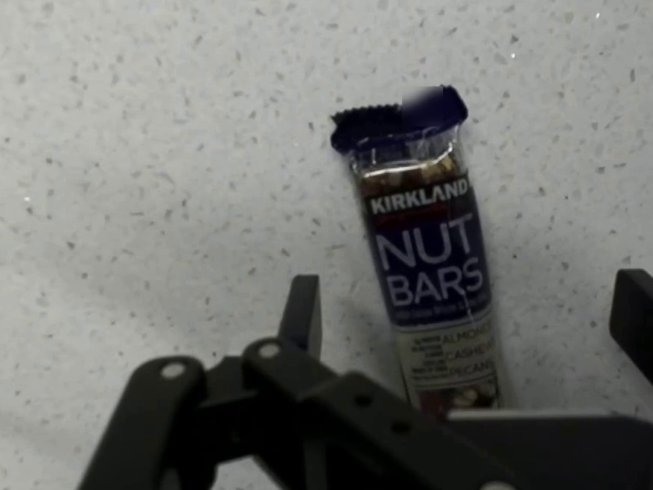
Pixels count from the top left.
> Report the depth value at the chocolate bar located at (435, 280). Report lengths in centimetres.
16.8 cm
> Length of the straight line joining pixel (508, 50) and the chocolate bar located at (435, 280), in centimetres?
7.6 cm
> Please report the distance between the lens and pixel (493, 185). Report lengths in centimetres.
17.7 cm
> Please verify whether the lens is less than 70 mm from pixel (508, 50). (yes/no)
no
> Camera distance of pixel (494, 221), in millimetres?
180 mm
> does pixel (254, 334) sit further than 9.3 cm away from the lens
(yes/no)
yes
